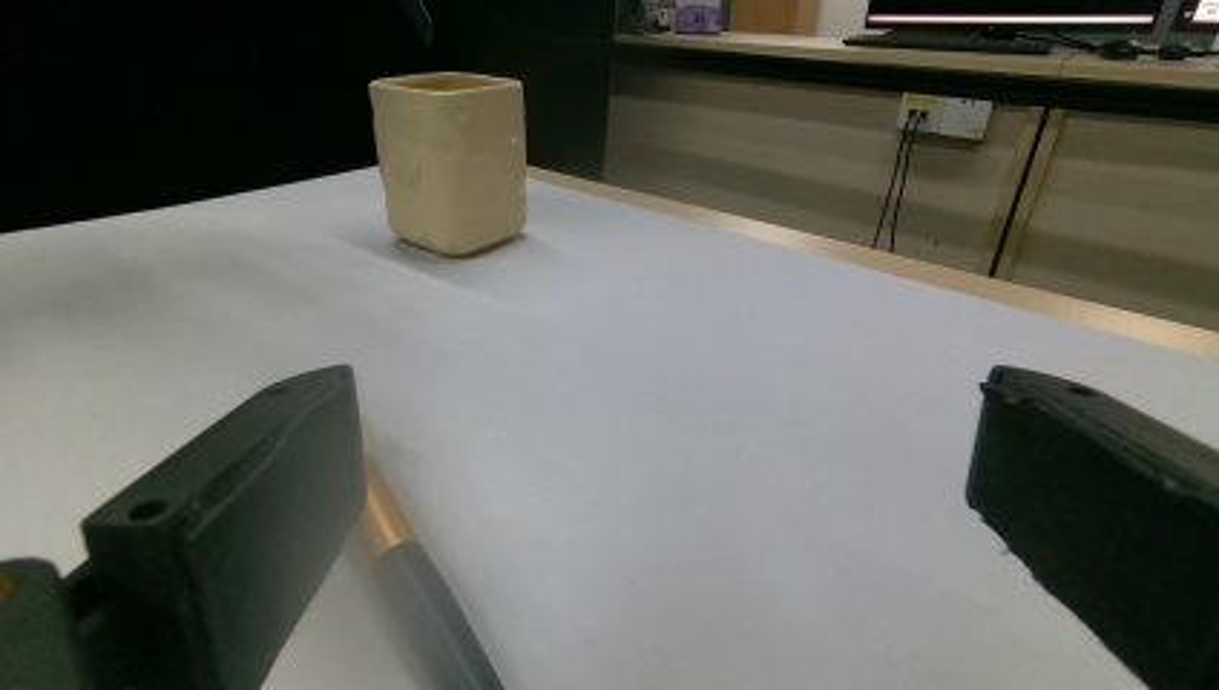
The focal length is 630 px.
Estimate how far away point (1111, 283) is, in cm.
126.5
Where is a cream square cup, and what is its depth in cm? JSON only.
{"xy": [447, 113], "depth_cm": 37.9}
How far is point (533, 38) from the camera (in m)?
1.196
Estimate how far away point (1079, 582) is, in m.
0.070
